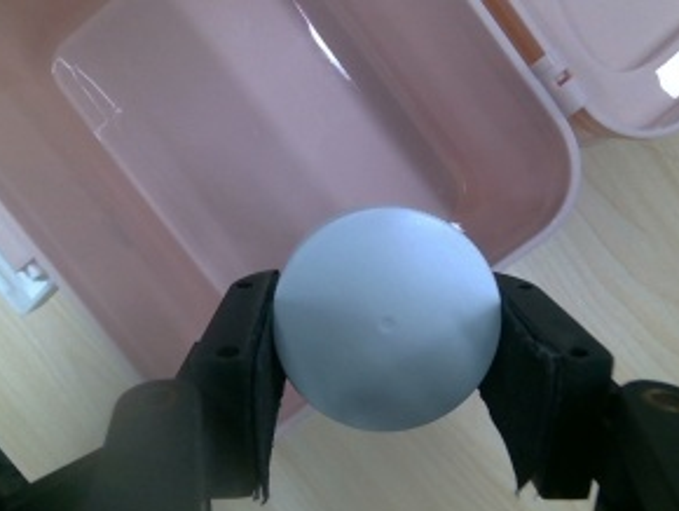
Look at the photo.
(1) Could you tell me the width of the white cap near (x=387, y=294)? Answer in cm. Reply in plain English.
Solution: Something like 3.8 centimetres.
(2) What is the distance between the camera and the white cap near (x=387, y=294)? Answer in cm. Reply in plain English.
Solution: Depth: 8.2 centimetres.
